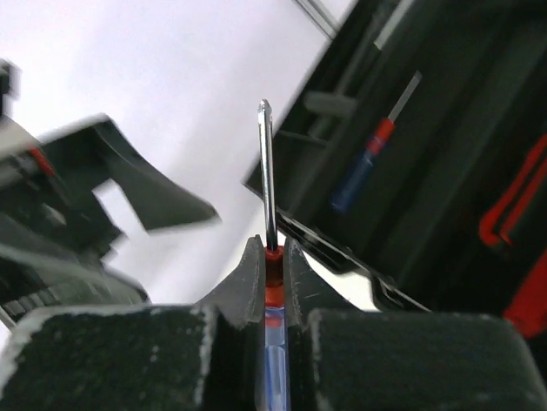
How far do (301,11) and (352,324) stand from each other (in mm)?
826

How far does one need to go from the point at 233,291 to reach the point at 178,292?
0.76 m

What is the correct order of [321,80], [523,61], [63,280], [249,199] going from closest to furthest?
[63,280] < [523,61] < [321,80] < [249,199]

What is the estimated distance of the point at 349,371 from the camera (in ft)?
0.10

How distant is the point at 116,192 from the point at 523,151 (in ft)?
2.17

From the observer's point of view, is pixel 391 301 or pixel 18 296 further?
pixel 391 301

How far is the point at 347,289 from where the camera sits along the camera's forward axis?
49.6 cm

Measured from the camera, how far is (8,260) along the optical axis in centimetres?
19.3

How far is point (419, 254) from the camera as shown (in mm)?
274

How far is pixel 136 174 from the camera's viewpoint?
0.883 feet

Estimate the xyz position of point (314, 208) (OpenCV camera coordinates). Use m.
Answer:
(0.042, 0.003, 0.353)

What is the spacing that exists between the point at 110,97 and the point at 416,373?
27.50 inches

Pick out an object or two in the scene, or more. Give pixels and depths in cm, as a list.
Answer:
- collar (274, 267): 10.7 cm
- box (450, 127): 32.7 cm

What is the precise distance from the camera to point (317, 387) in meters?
0.03

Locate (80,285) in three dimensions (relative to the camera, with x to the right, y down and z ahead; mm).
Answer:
(-109, 45, 192)

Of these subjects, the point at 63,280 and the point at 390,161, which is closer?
the point at 63,280

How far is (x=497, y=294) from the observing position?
34.6cm

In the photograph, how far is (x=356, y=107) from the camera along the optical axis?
0.34 meters
